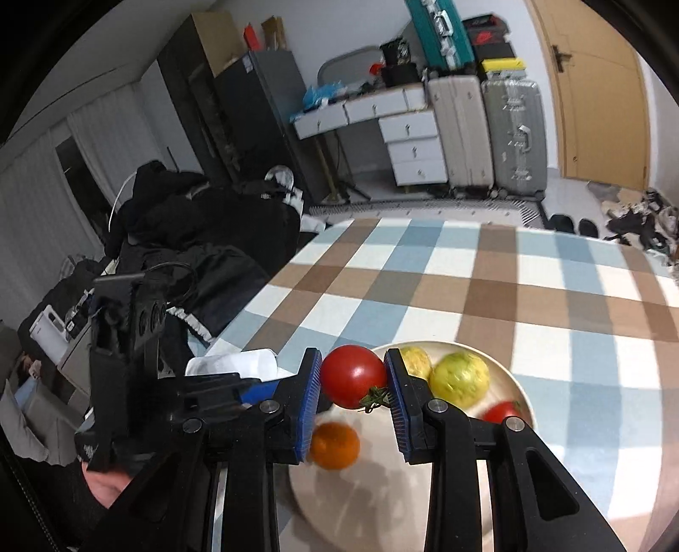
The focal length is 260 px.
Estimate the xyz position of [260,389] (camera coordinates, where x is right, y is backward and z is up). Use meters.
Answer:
(-0.056, -0.145, -0.059)

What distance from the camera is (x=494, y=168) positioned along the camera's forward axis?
1.228 m

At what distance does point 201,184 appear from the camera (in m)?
0.678

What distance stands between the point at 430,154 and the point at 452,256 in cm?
132.6

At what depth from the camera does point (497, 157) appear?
3.818ft

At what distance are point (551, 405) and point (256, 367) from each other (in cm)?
28.6

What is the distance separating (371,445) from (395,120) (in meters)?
1.616

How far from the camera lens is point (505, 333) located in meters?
0.226

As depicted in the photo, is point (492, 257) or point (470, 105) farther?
point (470, 105)

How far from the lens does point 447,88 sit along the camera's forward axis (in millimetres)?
1018

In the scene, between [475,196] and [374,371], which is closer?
[374,371]

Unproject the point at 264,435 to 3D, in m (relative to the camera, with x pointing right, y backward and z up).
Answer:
(-0.025, -0.063, -0.040)

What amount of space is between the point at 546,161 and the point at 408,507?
1645 mm

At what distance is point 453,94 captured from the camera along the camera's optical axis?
1.030 meters

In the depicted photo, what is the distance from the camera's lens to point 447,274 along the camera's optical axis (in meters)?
0.316

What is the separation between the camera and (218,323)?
56.5 cm

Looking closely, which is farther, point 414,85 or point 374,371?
point 414,85

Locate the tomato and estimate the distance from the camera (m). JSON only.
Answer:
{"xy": [353, 375], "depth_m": 0.102}
